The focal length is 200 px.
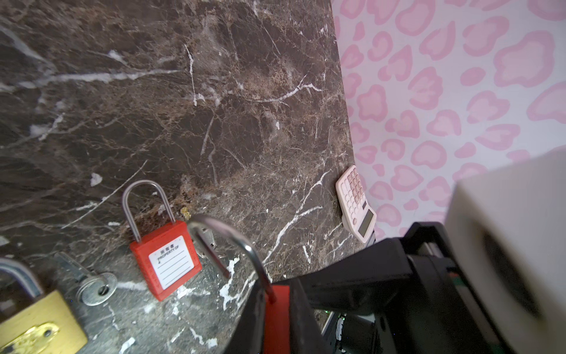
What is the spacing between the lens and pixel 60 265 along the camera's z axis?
126 millimetres

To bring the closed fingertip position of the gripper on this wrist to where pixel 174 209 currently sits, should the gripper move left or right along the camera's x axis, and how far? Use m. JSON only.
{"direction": "left", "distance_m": 0.092}

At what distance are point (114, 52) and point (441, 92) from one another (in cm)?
59.3

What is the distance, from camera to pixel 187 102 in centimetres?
19.6

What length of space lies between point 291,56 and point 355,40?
0.992ft

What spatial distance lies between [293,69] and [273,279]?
1.024 ft

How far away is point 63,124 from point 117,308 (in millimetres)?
128

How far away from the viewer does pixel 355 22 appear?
507mm

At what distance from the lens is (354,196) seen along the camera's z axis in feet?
1.541

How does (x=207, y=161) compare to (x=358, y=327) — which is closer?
(x=207, y=161)

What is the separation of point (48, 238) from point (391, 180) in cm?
65.7

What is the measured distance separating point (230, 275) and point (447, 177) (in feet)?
1.836

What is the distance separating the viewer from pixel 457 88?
1.423 feet

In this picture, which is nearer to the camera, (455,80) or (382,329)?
(382,329)

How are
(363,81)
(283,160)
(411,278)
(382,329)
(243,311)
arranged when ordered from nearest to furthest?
(243,311) < (411,278) < (382,329) < (283,160) < (363,81)

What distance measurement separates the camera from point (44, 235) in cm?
12.3

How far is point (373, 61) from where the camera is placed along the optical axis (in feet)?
1.676

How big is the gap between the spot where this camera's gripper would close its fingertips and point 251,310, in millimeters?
24

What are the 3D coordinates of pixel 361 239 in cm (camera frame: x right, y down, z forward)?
(19.1, 12.9, 43.9)

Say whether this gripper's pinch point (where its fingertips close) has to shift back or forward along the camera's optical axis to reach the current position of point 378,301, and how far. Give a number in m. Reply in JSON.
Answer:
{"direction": "forward", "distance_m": 0.024}

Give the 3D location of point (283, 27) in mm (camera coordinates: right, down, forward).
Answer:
(13, -224, 318)

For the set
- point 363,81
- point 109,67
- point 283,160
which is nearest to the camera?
point 109,67

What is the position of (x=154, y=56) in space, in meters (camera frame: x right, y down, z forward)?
(-0.107, -0.099, 0.174)

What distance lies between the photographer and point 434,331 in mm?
84

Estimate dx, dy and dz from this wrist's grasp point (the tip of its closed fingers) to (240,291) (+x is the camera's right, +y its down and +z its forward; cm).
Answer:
(-4.1, 7.5, 13.9)

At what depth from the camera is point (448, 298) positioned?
0.286 ft

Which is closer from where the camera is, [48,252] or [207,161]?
[48,252]
